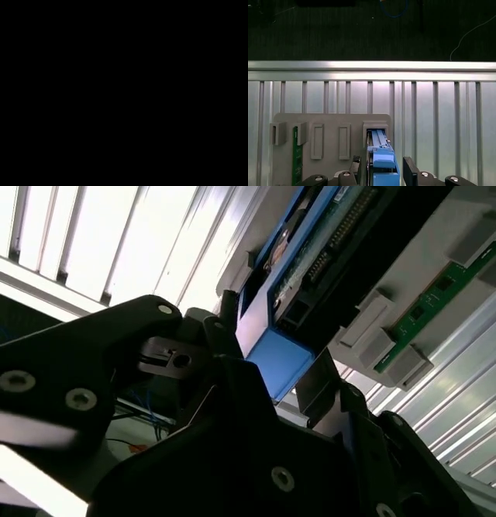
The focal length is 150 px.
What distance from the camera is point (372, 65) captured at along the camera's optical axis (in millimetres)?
276

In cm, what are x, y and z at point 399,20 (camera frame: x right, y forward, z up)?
(19.2, 107.6, 52.9)

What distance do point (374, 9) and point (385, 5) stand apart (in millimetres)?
83

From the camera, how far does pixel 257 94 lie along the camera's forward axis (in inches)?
10.75

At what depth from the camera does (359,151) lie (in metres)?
0.262

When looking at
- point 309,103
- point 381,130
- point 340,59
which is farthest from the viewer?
point 340,59

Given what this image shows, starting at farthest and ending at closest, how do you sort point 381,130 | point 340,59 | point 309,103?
point 340,59, point 309,103, point 381,130

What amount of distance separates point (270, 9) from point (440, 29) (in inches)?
47.44

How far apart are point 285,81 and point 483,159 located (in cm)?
38.5

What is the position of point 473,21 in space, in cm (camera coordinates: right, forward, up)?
(73.3, 109.8, 53.5)

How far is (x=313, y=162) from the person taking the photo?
0.262 metres

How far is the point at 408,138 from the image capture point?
275 mm

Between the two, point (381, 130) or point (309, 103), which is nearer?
point (381, 130)

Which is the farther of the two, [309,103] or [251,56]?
[251,56]

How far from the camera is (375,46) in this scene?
1.061 meters

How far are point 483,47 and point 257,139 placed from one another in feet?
4.448

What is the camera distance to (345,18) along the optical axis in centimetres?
106.6

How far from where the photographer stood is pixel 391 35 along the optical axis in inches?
42.09

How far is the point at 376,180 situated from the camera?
11.7cm

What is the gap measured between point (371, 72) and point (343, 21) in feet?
3.089

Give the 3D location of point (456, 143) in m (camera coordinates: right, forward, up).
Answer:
(0.152, 0.275, -0.087)

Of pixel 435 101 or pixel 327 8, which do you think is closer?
pixel 435 101

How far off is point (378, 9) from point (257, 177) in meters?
1.129
